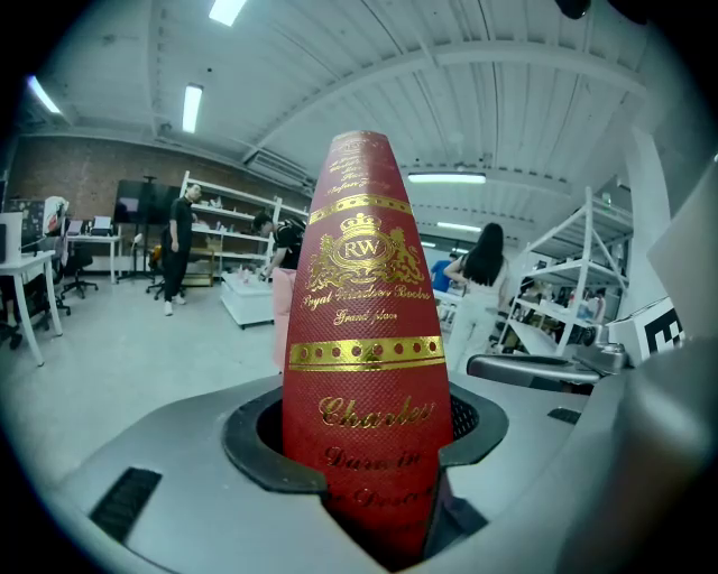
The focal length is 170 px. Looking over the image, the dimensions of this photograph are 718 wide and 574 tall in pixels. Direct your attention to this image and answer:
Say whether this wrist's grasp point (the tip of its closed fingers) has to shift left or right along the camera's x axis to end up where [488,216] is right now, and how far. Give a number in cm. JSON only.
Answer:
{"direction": "right", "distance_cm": 318.4}

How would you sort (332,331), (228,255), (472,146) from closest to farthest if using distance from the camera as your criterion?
(332,331)
(472,146)
(228,255)

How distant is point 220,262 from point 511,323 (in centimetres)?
538.8

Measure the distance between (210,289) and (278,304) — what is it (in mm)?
2691

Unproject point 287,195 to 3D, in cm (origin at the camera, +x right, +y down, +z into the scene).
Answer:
(-195.4, -239.6, 396.0)

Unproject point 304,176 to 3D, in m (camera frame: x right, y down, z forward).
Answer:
(-1.377, -2.645, 3.555)

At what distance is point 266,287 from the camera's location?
1914 millimetres

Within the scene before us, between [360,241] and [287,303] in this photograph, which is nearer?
[360,241]

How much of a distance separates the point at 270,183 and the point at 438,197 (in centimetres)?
406.9

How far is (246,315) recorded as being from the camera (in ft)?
5.543

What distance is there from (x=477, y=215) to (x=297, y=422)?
507.8 cm

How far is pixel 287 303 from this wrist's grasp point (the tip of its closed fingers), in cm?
94.0

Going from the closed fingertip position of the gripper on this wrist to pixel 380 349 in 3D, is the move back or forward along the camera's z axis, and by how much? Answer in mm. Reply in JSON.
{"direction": "back", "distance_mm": 46}

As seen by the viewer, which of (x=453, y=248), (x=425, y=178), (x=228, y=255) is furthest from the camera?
(x=453, y=248)

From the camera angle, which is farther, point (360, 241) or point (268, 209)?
point (268, 209)

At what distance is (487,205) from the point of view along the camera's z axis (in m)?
3.069

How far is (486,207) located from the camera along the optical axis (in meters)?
3.172

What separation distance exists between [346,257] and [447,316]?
4.245 metres

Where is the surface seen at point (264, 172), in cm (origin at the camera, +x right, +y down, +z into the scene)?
(-224.0, -262.6, 314.6)

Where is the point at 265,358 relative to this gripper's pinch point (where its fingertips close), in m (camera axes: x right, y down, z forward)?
(-0.902, 0.616, 1.271)

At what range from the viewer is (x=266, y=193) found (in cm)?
351.0

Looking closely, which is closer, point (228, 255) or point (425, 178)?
point (425, 178)

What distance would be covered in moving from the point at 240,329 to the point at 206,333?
14.82 inches

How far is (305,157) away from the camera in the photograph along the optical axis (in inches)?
113.04

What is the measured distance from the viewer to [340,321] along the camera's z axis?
0.229 ft

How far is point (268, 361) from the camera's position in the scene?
135.0 centimetres

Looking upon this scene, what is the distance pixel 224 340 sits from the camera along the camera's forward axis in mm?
1405
